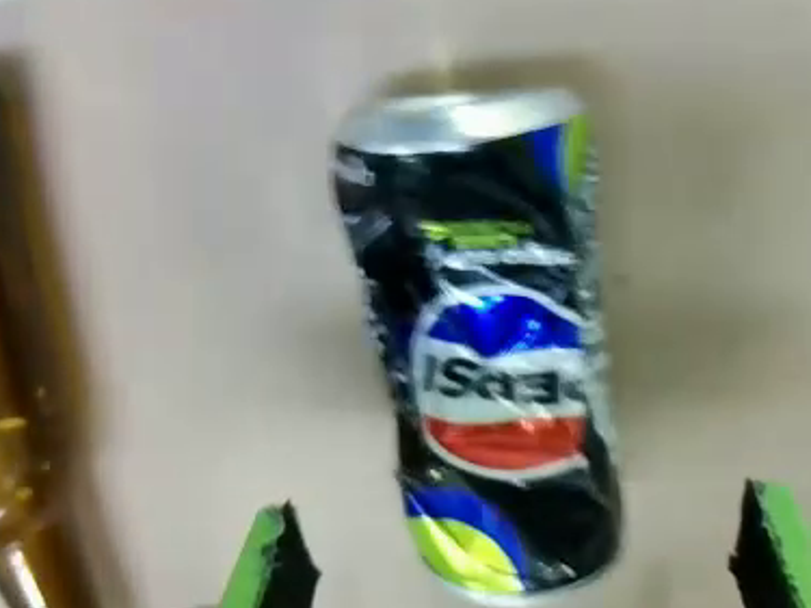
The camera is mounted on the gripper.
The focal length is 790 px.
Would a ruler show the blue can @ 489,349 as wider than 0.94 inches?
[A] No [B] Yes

B

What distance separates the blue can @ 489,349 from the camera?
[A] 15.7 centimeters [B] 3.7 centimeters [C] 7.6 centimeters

A

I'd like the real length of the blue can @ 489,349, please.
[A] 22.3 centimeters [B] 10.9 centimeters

B

